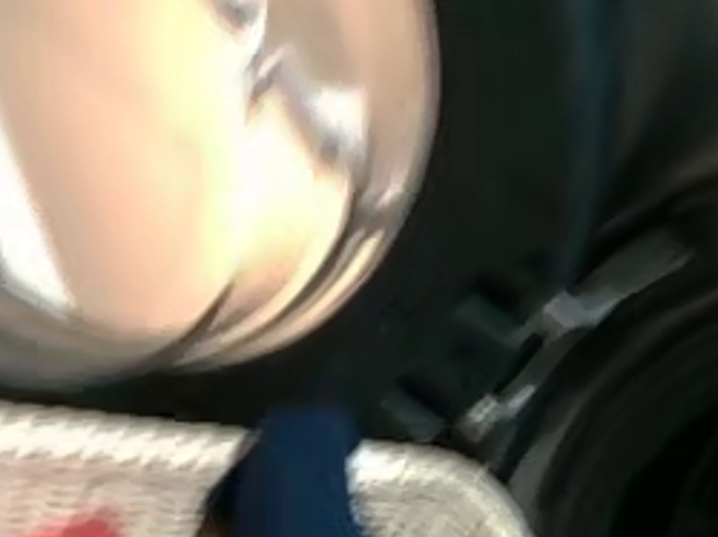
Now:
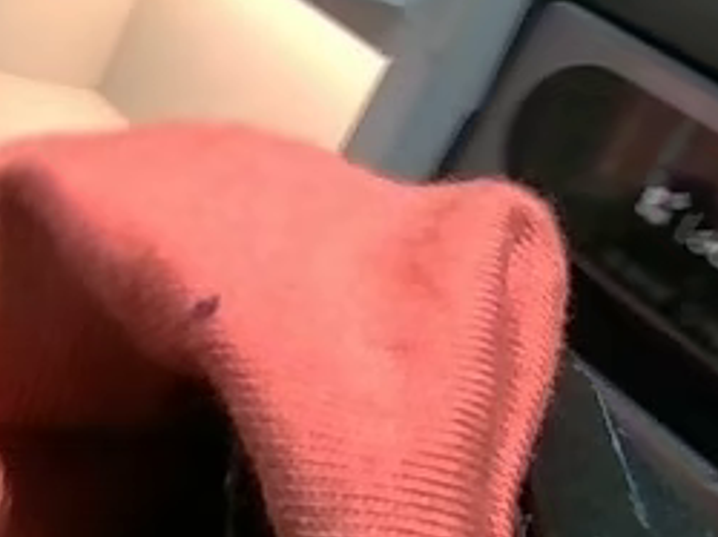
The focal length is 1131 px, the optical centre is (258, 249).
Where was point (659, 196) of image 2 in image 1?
out of view
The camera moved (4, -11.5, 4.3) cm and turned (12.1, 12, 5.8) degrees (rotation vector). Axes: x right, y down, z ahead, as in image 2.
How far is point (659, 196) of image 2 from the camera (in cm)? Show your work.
Match in image 1: out of view, so can't triangulate
Depth by eye ≈ 33.0 cm
